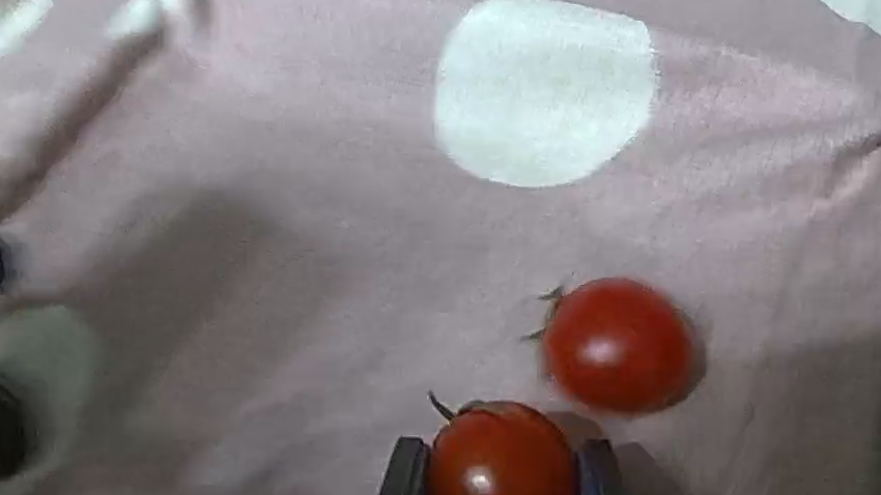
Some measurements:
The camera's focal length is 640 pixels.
Q: Please work out how wide the small red tomato at pixel x=618, y=345 is.
A: 1.3 inches
Q: The small red tomato at pixel x=618, y=345 is how far from the camera?
A: 5.0 inches
